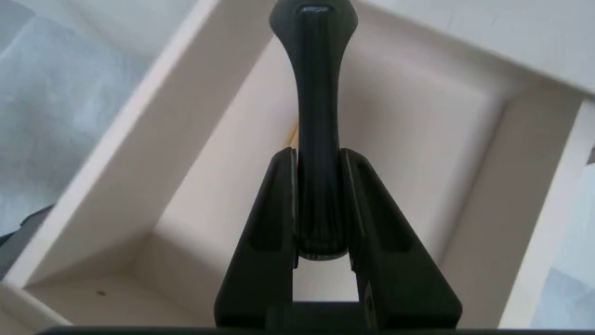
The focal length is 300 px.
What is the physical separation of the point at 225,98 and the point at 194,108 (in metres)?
0.061

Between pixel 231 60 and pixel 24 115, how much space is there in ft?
2.970

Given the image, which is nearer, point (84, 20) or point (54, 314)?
point (54, 314)

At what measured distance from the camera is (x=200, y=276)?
0.373 m

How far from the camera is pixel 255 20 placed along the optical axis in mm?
360

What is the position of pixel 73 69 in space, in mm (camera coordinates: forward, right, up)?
(922, -673, 301)

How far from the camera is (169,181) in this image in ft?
1.204

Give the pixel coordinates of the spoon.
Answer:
[314, 84]

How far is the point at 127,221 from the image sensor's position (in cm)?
33.0

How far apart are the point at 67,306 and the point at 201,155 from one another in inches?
8.11

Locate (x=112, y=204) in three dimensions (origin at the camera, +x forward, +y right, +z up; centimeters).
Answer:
(29.1, -17.5, -3.4)

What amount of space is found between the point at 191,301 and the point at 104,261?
0.109 meters

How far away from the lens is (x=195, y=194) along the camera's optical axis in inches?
15.45

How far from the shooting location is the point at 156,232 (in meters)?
0.386

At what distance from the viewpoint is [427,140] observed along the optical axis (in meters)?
0.403

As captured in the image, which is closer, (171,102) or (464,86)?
(171,102)

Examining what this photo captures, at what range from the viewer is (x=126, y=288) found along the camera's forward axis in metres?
0.347
